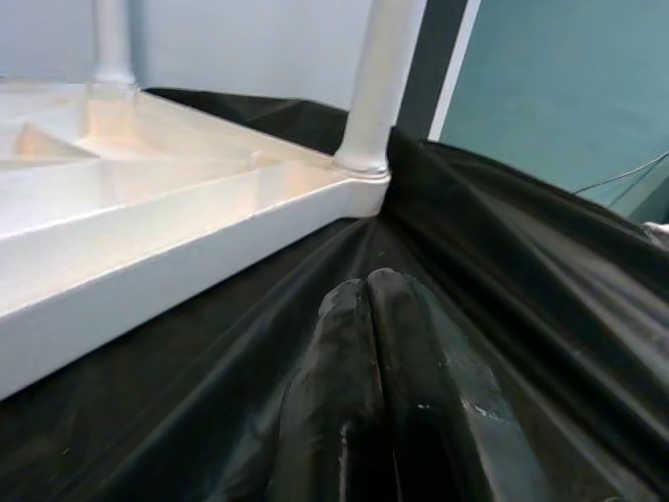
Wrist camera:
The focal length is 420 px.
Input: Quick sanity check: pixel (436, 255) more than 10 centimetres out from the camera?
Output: Yes
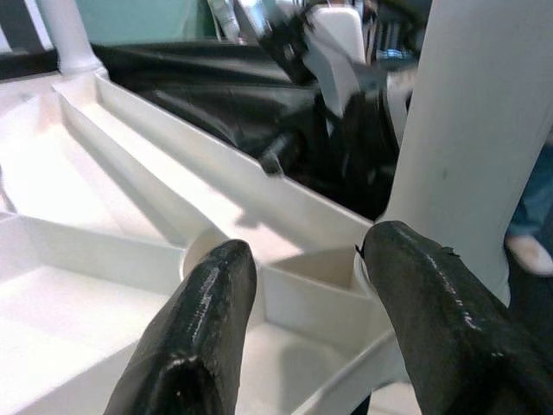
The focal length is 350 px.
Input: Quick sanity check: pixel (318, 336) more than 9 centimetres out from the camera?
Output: Yes
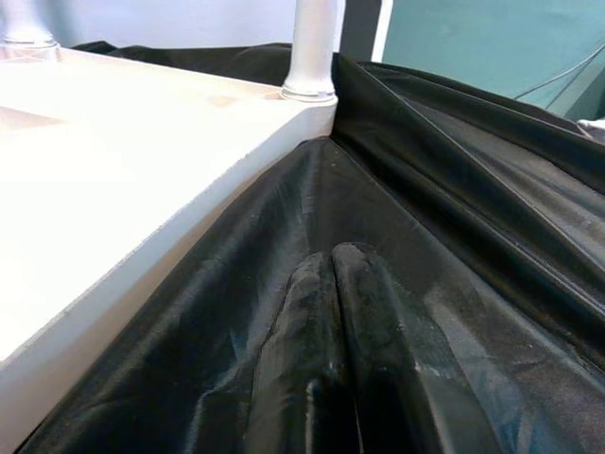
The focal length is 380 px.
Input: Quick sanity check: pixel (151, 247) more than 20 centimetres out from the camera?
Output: No
